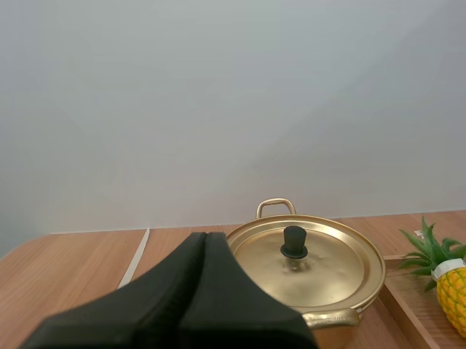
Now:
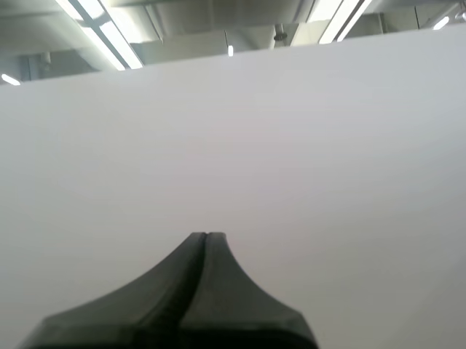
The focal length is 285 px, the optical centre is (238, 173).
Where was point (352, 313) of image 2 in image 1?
[344, 26]
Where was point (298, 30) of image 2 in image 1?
out of view
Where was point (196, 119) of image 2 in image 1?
out of view
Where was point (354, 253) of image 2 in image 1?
out of view
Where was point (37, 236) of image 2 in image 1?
out of view
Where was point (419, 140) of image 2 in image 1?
out of view
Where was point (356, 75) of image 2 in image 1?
out of view
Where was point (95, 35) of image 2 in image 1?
out of view
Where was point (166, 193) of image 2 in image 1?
out of view
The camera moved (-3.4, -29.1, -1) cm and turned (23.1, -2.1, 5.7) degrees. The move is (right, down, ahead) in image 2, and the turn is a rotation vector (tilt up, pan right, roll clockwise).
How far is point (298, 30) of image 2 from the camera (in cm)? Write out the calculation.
In image 1: out of view, so can't triangulate
Depth ≈ 295.9 cm
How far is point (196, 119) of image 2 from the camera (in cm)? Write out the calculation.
In image 1: out of view, so can't triangulate
Depth ≈ 48.4 cm
